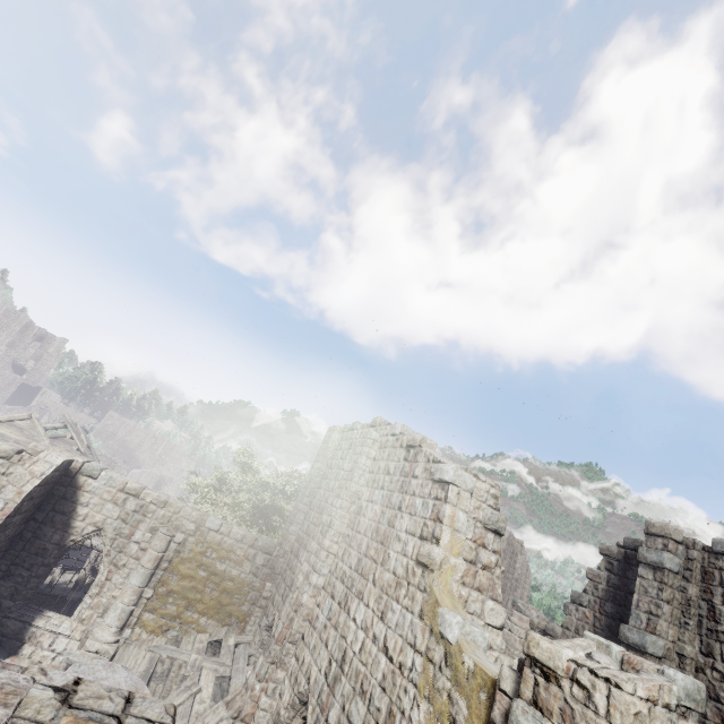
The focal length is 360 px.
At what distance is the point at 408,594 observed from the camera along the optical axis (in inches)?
313

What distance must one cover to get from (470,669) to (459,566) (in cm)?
211

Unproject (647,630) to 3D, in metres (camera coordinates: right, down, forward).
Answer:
(8.35, 7.85, 10.58)

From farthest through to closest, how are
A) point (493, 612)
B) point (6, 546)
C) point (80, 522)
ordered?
point (80, 522)
point (6, 546)
point (493, 612)

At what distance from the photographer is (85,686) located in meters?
3.04

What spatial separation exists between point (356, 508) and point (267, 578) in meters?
6.79

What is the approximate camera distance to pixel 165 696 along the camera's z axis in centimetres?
1116

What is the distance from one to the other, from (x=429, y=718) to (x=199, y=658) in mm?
10651

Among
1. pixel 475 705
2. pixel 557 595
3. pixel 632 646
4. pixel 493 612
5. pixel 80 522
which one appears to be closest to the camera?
pixel 475 705

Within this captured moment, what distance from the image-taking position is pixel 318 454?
18453mm

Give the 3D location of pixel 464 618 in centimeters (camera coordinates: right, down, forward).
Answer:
(187, 467, 660)

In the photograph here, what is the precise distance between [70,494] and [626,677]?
671 inches

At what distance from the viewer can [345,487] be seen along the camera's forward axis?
42.8 feet

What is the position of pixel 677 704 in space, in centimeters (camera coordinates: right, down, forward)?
(353, 383, 405)

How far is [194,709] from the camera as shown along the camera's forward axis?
10742 mm

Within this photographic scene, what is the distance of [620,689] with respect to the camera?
3.86 meters

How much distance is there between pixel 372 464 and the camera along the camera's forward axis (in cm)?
1301

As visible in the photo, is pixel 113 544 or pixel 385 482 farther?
pixel 113 544

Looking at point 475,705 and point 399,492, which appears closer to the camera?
point 475,705

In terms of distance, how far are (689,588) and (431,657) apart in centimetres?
991

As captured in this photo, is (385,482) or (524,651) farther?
(385,482)

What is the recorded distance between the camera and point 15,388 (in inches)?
2965

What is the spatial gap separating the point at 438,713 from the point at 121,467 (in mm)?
46778
